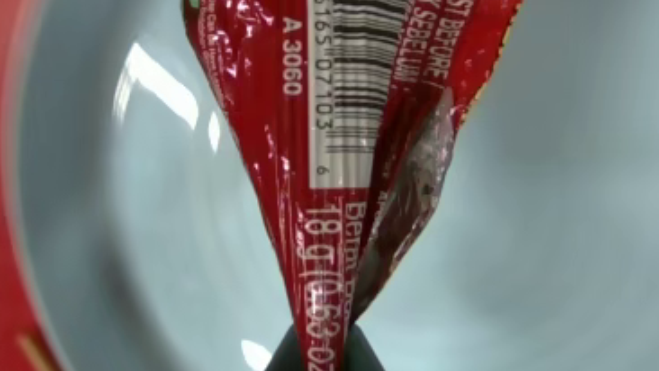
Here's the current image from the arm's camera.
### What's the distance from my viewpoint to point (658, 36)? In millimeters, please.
108 mm

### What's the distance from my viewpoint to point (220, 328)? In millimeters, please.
146 mm

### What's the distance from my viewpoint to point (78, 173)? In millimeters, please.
135 mm

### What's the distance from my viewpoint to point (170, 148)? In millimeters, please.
136 mm

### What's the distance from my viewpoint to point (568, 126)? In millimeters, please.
116 mm

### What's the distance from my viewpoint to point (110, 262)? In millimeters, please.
142 mm

